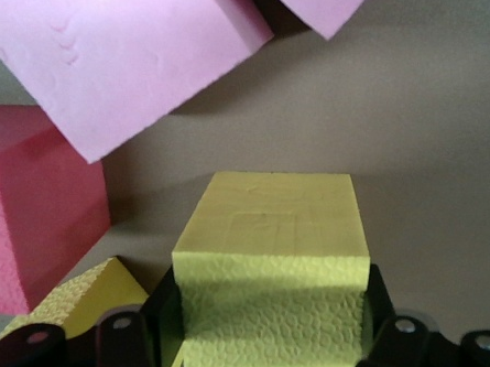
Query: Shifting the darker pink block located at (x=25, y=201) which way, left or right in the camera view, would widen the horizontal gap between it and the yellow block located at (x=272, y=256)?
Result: Left
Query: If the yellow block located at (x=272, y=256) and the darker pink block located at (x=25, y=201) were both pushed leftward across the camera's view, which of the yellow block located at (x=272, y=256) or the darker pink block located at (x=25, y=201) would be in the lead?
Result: The darker pink block
